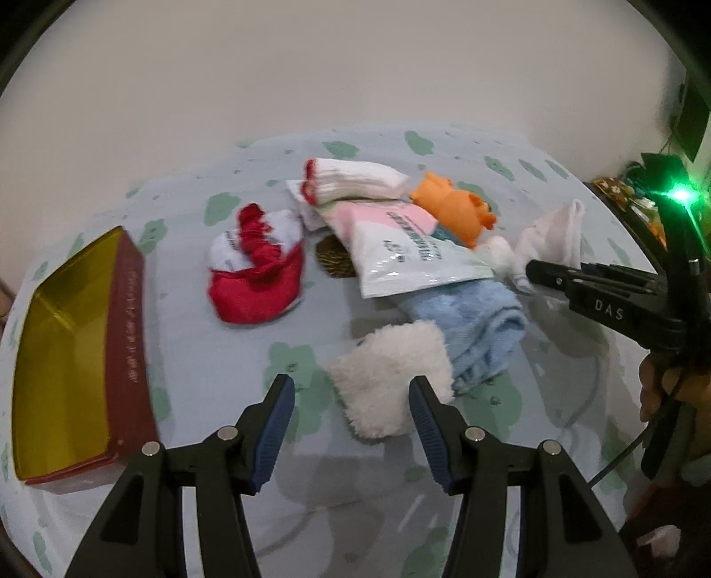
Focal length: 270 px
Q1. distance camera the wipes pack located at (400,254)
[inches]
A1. Its depth is about 6 inches.

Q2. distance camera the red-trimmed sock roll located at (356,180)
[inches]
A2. Its depth is about 8 inches.

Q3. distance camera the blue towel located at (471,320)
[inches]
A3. Its depth is about 6 inches.

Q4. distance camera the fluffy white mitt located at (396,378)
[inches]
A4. Its depth is about 5 inches.

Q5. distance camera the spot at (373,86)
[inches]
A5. Its depth is about 13 inches.

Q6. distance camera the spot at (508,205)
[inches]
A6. Its depth is about 11 inches.

